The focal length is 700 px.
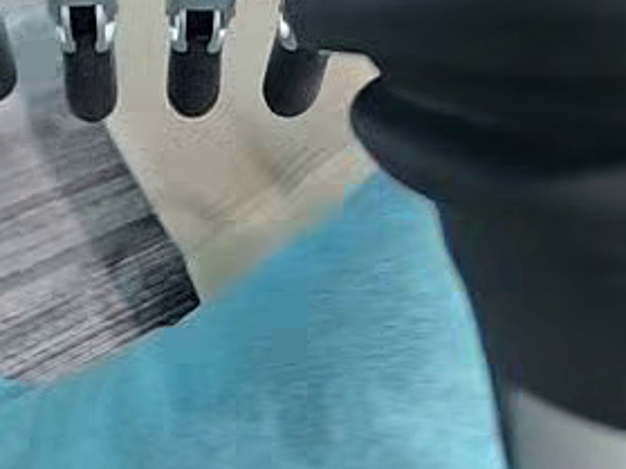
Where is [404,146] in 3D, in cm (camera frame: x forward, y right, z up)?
(7.4, 0.9, 0.9)

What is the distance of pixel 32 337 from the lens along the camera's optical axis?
54.6 cm

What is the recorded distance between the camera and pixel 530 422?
8.0cm

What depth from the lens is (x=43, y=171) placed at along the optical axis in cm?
61.8

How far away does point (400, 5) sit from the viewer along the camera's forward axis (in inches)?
2.55

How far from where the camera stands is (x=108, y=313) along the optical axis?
585 millimetres

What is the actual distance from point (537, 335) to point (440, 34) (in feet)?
0.100

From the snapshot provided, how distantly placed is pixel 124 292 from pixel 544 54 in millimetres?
575

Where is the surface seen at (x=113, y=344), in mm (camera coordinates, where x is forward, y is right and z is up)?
(573, -168, -93)

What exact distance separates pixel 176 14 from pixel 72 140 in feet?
1.705

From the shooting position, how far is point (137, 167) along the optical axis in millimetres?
639

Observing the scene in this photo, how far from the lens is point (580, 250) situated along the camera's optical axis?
6.4 cm

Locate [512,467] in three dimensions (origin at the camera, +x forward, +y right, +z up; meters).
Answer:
(0.086, 0.022, -0.026)

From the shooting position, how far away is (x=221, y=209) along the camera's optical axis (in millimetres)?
593

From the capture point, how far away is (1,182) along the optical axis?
0.593m

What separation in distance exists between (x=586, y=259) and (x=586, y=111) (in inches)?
0.50
